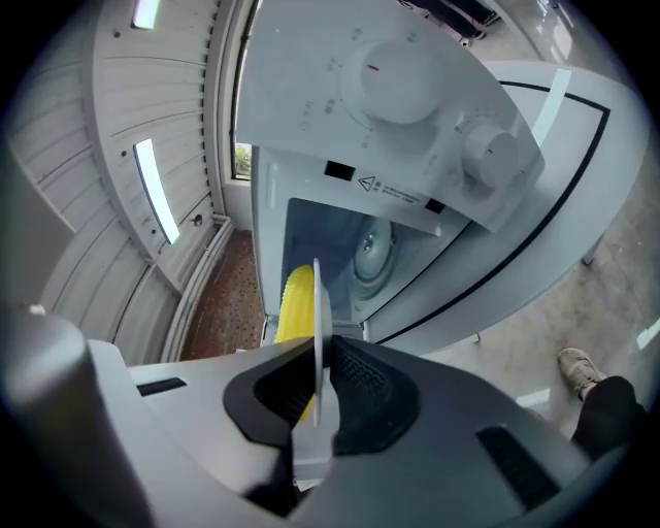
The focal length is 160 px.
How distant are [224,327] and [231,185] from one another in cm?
259.9

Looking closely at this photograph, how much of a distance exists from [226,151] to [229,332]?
310.8 centimetres

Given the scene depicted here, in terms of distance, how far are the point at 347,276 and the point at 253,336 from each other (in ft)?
7.641

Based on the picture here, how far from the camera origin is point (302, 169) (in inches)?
4.60

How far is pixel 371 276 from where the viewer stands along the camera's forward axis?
0.324 metres

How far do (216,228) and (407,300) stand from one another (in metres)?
4.054

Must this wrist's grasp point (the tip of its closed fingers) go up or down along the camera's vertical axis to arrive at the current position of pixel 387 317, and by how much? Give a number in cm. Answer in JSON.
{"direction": "down", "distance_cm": 6.6}

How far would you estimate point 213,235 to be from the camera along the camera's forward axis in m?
3.057

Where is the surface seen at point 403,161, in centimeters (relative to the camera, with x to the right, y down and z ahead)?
(4.8, -6.6, 8.5)

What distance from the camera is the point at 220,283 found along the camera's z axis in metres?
2.470

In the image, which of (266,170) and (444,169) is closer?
(444,169)

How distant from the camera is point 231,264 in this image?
9.130 ft

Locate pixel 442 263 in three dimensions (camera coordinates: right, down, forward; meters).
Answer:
(0.172, 0.001, 0.206)

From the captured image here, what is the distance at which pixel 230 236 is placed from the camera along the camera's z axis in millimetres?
3197

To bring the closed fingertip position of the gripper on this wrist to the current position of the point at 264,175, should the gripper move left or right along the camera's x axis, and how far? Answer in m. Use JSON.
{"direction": "left", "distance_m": 0.049}

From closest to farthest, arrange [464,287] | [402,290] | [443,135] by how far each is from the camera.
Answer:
1. [443,135]
2. [464,287]
3. [402,290]

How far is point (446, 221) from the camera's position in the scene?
0.152 m

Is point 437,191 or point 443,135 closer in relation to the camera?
point 443,135

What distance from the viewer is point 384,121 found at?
0.221ft

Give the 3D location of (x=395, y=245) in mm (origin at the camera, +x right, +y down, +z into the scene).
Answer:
(115, -29, 260)

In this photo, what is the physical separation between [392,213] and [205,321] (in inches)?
114.47

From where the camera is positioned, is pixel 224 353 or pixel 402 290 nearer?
pixel 402 290

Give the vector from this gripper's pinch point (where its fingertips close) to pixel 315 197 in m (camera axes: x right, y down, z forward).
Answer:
(-0.006, -0.113, 0.030)

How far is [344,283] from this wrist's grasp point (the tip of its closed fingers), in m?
0.338

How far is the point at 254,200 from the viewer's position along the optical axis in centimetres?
13.4

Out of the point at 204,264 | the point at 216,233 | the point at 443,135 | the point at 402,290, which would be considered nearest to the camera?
the point at 443,135

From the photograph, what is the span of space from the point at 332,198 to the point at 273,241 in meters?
0.083
